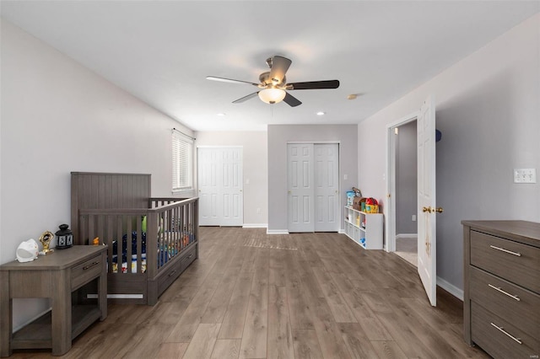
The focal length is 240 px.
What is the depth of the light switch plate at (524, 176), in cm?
181.2
